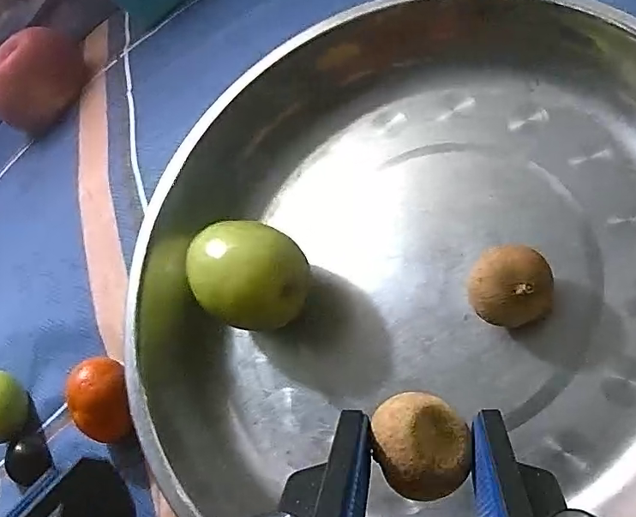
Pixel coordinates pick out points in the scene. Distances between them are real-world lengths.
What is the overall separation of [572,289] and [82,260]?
24.2 centimetres

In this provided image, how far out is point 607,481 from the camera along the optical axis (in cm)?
12.9

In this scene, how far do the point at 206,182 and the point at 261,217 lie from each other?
2.8 cm

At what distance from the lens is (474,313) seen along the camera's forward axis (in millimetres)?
172

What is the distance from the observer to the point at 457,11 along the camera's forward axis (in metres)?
0.189

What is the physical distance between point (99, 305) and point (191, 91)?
12.6 cm

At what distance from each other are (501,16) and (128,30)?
0.294m

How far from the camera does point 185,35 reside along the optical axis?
311 mm

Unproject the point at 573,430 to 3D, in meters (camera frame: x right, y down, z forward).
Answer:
(0.078, 0.054, 0.142)

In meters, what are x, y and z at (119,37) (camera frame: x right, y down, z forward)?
(-0.159, -0.169, 0.362)

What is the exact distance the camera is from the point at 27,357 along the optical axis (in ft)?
0.888

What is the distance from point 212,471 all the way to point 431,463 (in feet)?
0.309

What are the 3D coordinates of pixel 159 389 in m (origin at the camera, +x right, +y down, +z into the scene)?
(-0.060, 0.048, 0.187)

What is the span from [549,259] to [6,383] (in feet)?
0.882

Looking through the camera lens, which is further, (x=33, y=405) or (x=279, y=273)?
(x=33, y=405)

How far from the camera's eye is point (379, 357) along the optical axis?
7.15 inches

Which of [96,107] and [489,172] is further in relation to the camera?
[96,107]

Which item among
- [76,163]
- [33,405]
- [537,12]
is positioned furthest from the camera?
[76,163]

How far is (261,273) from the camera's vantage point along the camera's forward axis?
17.4cm

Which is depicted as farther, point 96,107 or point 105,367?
point 96,107

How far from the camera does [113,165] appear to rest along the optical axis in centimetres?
28.7

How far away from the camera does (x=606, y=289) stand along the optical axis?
153 millimetres

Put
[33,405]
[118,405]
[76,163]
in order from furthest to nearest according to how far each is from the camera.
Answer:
1. [76,163]
2. [33,405]
3. [118,405]
